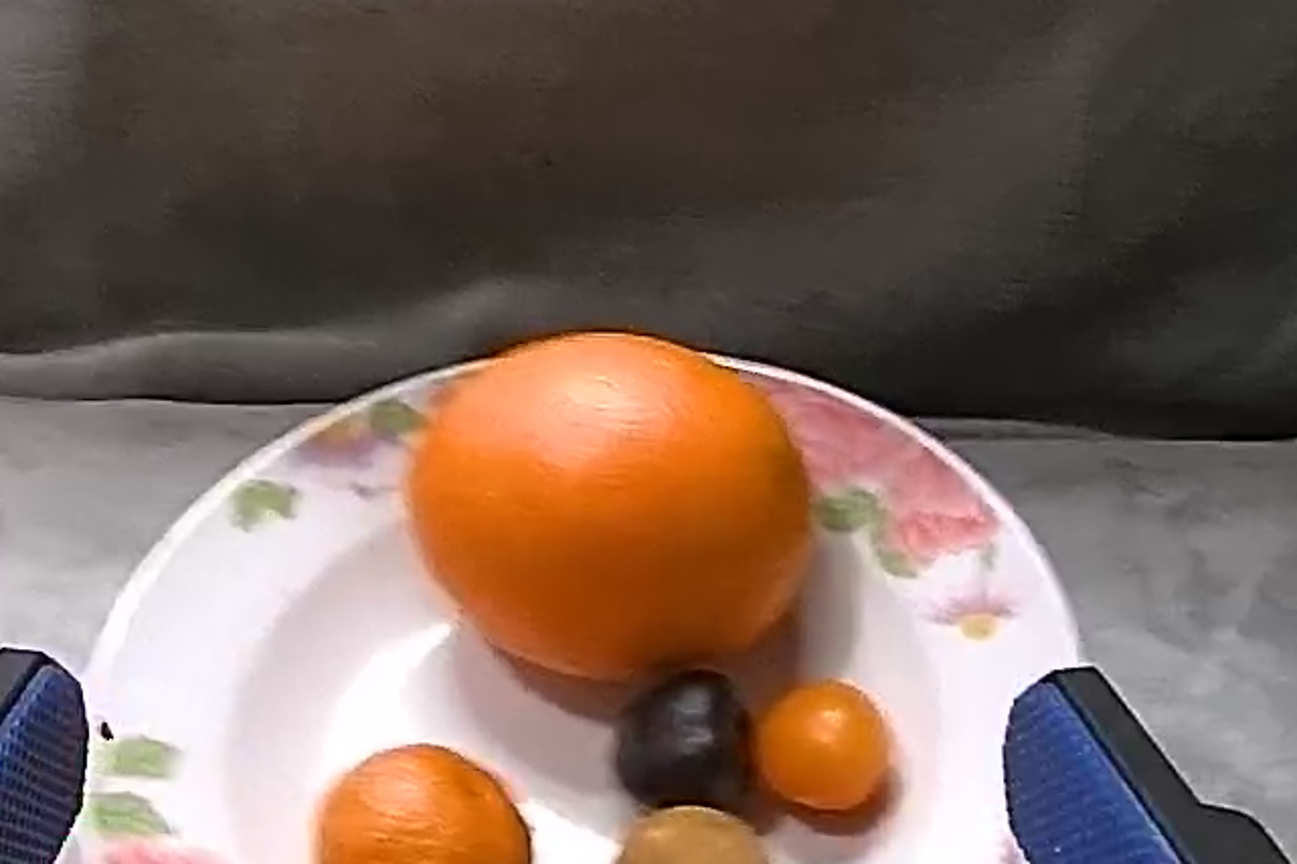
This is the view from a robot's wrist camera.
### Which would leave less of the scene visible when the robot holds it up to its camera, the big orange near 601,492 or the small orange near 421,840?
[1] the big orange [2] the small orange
[1] the big orange

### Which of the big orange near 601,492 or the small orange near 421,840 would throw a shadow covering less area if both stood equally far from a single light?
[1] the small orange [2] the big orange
[1] the small orange

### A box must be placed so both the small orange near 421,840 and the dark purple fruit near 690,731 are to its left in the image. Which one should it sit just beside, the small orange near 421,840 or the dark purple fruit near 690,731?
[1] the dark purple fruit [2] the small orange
[1] the dark purple fruit

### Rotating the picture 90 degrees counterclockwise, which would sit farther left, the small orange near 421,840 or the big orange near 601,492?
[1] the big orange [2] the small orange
[1] the big orange

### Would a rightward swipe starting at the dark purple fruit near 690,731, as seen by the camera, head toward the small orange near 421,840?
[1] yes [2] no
[2] no

